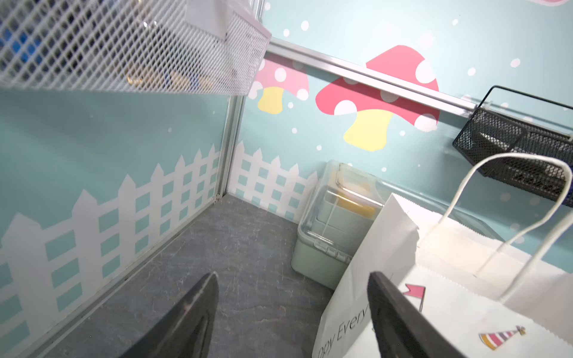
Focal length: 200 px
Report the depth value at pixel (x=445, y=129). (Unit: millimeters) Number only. 472
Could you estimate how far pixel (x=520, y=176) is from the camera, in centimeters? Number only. 31.3
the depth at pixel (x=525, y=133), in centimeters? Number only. 31.1
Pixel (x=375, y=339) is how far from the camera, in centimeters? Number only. 18.2
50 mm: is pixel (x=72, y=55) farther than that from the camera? Yes.
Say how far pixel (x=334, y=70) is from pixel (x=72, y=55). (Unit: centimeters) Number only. 45.0
